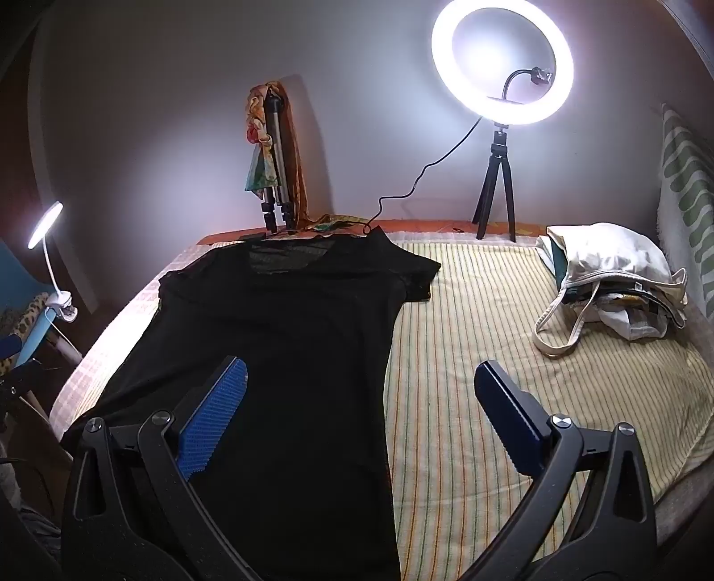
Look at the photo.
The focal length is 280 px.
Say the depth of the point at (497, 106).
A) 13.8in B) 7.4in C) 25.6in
A) 13.8in
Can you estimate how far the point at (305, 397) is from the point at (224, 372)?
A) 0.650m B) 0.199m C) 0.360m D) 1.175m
B) 0.199m
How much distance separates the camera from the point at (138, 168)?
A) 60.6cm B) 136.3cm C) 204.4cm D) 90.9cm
A) 60.6cm
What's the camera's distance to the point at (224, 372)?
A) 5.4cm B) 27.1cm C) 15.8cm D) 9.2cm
D) 9.2cm
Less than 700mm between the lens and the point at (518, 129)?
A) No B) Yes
B) Yes
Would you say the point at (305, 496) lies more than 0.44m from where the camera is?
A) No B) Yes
A) No
